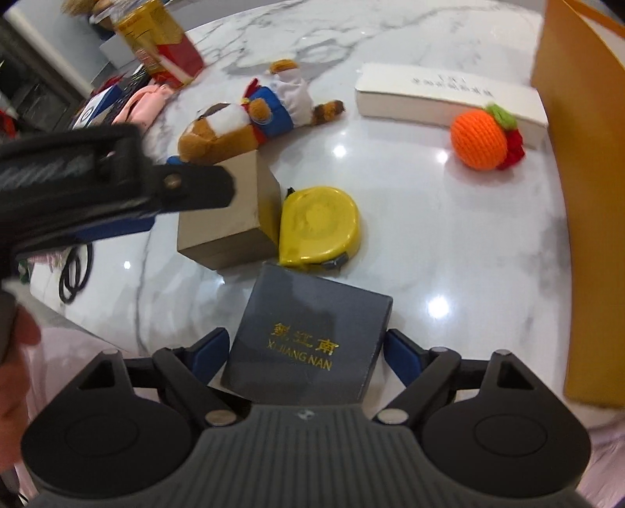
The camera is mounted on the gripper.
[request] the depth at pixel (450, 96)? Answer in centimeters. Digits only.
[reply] 16.7
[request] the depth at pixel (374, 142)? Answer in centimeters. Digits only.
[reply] 20.3
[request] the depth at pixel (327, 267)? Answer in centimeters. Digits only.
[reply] 17.0
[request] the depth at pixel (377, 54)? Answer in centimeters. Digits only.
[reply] 24.0
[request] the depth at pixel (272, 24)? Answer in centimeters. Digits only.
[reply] 32.2
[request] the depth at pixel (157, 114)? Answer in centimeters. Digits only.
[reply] 30.2
